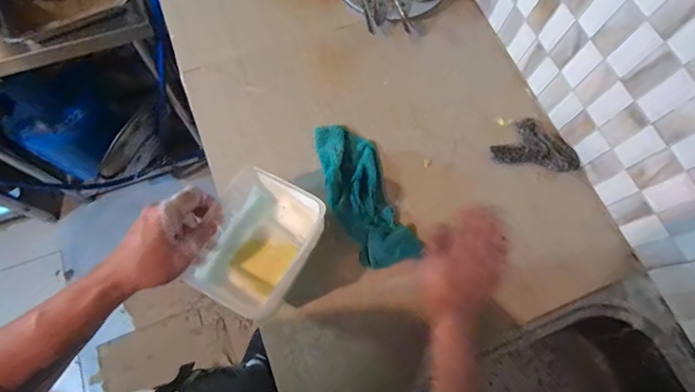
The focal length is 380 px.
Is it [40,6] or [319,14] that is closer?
[319,14]

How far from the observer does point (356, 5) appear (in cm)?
73.8

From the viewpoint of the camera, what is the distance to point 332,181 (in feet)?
2.025

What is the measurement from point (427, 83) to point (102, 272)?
1.913 feet

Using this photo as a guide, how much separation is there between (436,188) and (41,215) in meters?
1.502

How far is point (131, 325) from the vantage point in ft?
4.458

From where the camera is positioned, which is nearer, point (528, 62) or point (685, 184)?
point (685, 184)

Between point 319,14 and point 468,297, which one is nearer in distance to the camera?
point 468,297

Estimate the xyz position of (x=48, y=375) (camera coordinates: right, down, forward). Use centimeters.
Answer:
(-28.8, 17.3, 36.9)

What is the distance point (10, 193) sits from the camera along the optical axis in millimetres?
1266

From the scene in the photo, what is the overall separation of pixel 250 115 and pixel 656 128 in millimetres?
607

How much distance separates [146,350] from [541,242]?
1.353m

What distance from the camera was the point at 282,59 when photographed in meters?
0.722

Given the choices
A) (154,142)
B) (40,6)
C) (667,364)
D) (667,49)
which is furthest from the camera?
(154,142)

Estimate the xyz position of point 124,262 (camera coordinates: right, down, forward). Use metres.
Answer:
(-0.233, 0.070, 0.401)

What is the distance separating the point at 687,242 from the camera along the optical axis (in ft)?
1.750

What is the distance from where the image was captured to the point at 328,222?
23.67 inches

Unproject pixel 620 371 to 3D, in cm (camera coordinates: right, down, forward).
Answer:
(45.3, 29.0, 63.6)

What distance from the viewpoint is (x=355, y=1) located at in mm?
736

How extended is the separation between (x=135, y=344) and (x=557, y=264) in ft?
4.535

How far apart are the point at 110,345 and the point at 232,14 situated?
1.223 meters

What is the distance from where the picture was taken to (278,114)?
679 mm

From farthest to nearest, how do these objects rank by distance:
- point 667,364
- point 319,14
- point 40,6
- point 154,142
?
point 154,142 → point 40,6 → point 319,14 → point 667,364
